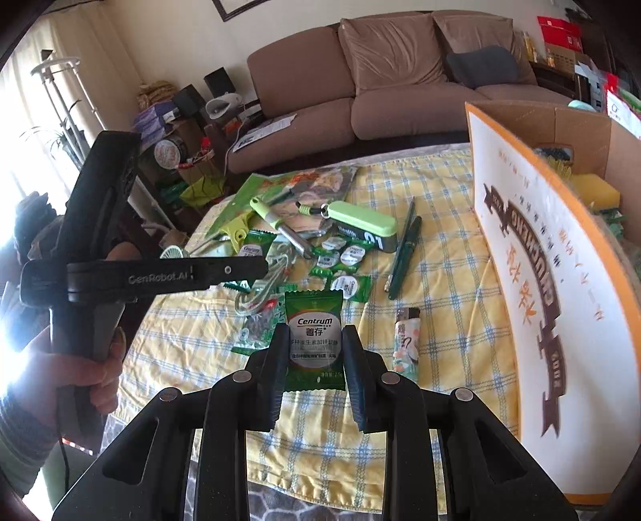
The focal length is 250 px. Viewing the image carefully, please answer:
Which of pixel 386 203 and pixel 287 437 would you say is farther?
pixel 386 203

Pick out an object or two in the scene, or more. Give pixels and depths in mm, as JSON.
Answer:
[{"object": "lighter", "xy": [407, 341], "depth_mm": 200}]

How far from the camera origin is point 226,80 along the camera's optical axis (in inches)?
48.35

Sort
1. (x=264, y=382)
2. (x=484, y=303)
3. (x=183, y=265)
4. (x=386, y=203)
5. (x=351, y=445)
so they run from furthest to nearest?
(x=386, y=203), (x=484, y=303), (x=351, y=445), (x=183, y=265), (x=264, y=382)

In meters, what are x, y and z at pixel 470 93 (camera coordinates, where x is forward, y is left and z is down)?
(0.695, -0.661, -0.732)

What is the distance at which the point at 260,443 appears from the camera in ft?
0.593

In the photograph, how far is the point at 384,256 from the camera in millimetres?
289

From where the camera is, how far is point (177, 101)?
1.243 m

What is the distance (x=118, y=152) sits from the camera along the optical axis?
93 millimetres

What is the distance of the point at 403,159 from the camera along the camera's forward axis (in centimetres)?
43.1

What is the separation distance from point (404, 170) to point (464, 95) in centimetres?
76.1

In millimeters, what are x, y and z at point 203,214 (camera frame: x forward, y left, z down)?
(1394, 683, -319)

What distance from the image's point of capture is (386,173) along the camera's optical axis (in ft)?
1.332

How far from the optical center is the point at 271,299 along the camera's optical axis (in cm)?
28.9

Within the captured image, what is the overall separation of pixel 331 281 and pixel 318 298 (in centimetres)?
15.7

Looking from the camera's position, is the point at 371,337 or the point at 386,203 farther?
the point at 386,203

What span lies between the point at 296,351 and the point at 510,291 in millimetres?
194

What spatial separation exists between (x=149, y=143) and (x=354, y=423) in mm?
1986
